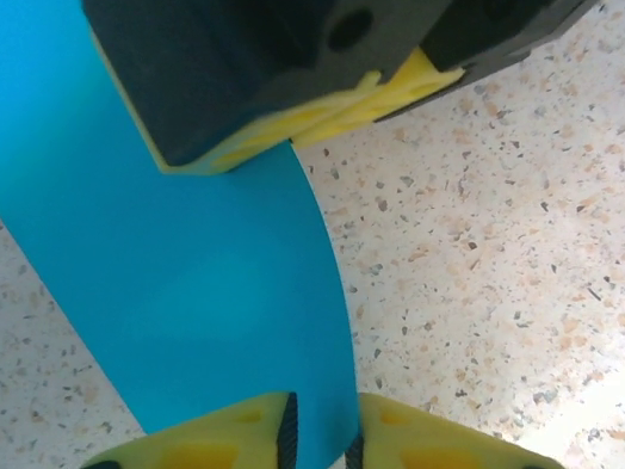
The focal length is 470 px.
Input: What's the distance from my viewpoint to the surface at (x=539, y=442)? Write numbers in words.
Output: five inches
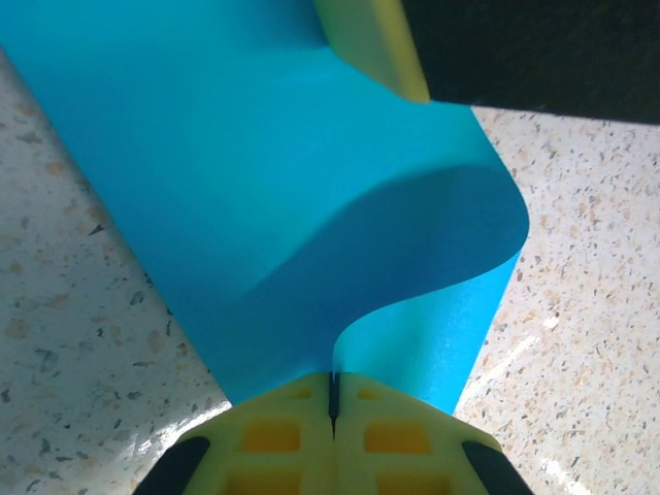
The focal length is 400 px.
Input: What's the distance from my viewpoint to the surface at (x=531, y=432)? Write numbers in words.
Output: six inches
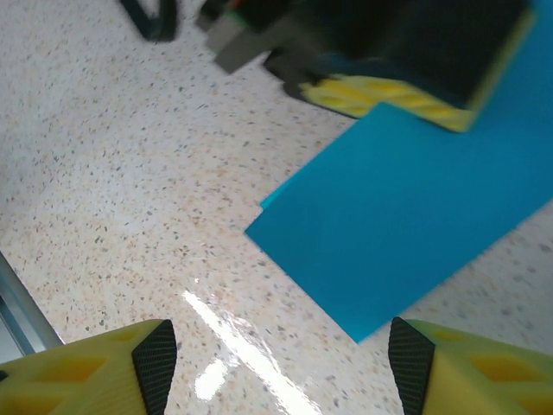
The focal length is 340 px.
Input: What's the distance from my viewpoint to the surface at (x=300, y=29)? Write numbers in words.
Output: three inches
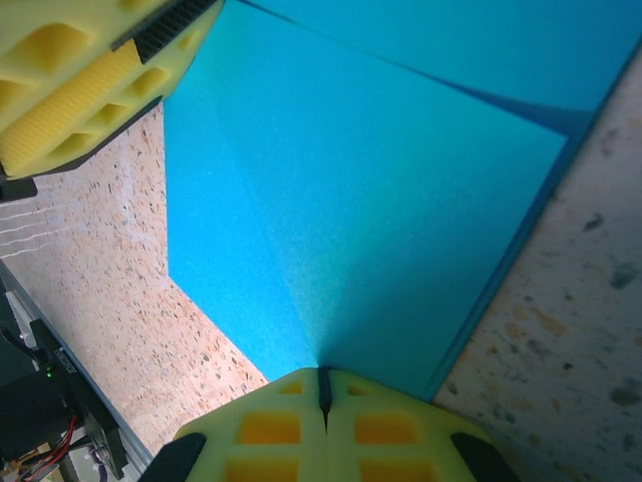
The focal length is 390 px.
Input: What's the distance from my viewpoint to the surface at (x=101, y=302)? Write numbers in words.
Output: nine inches
